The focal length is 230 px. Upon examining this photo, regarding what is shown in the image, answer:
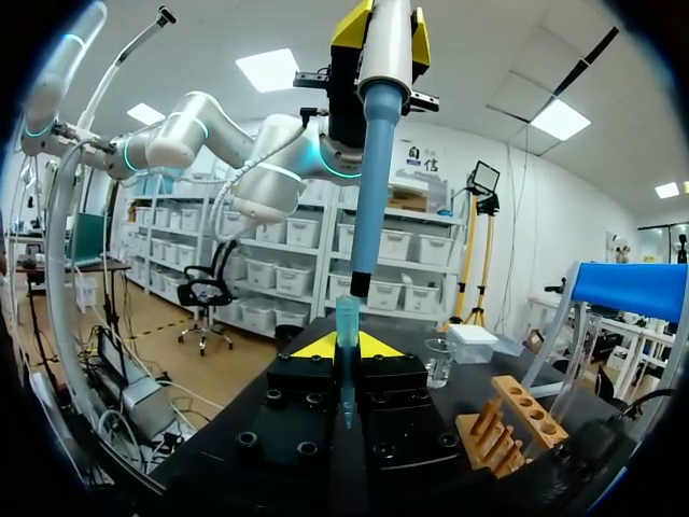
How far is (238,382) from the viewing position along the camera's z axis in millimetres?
1218

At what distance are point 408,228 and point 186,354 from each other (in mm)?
2338

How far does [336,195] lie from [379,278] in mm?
875

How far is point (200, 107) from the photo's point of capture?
1.162ft

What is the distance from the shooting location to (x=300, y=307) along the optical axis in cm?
213.4

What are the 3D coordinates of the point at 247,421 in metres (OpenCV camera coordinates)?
(-0.129, 0.216, 0.207)

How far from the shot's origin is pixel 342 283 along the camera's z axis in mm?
1852

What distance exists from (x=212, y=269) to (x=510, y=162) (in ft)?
11.583

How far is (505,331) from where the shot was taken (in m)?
2.103

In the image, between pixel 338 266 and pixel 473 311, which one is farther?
pixel 338 266

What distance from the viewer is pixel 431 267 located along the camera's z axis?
178.1 centimetres

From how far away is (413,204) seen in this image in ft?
6.693

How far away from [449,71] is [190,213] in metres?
3.024

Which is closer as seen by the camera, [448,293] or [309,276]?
[309,276]

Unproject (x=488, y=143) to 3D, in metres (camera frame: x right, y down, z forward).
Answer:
(1.736, -1.341, 2.206)

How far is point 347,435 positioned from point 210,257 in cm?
254.6

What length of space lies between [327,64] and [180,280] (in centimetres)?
284.0

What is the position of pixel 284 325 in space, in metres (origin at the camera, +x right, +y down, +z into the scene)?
(-0.552, 0.641, 1.841)

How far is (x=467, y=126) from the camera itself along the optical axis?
213.7 cm

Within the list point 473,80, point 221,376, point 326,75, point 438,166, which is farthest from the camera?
point 438,166

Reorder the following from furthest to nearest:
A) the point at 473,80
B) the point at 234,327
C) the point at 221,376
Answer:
the point at 234,327, the point at 473,80, the point at 221,376

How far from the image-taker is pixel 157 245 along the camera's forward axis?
219.4cm

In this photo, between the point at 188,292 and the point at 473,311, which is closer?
the point at 188,292
